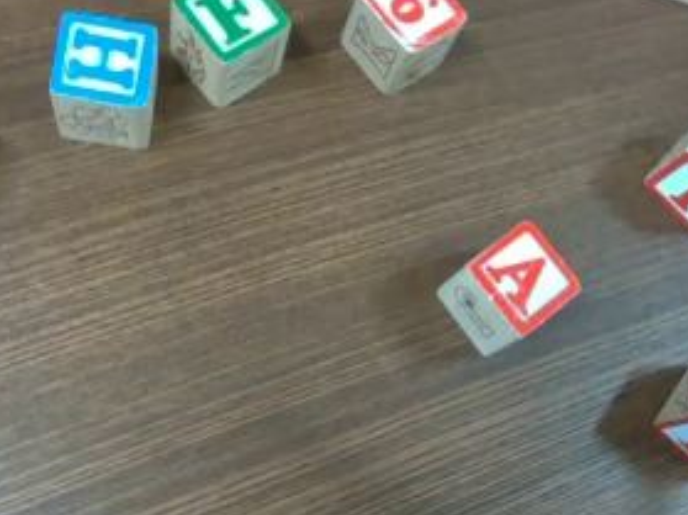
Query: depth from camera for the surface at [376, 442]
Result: Roughly 26.0 cm
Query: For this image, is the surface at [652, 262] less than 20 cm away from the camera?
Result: No
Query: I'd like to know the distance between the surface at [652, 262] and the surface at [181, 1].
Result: Roughly 19.3 cm
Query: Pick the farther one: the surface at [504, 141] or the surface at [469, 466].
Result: The surface at [504, 141]
